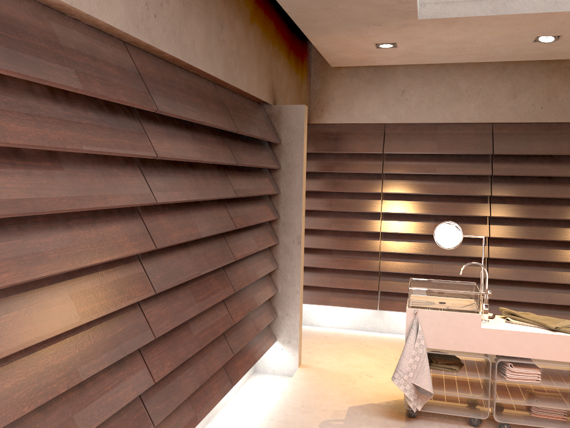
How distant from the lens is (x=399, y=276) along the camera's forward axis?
5286 millimetres

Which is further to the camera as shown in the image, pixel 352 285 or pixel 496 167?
pixel 352 285

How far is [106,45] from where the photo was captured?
2053 mm

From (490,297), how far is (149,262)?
3695mm

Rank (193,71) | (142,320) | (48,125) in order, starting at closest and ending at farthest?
(48,125) < (142,320) < (193,71)

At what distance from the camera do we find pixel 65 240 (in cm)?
175

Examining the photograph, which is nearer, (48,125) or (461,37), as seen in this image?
(48,125)

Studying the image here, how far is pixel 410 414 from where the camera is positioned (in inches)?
132

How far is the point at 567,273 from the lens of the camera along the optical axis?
4883 millimetres

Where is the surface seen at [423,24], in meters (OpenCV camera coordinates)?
(0.94, -1.27, 3.66)

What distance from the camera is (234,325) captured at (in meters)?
3.43

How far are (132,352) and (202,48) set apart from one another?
1.56 meters

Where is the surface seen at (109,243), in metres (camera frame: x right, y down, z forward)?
(-0.63, 0.11, 1.96)

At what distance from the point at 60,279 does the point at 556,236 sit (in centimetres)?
440

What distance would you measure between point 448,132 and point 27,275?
4.36m

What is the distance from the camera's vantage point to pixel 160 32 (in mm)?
2360

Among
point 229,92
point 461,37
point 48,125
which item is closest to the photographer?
point 48,125

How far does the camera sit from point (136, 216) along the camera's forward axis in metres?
2.22

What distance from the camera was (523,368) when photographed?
3166mm

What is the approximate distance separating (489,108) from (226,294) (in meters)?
3.24

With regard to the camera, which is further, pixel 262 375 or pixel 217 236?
pixel 262 375

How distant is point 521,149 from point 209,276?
10.8ft

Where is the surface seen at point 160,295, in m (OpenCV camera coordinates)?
(-0.56, 0.37, 2.46)
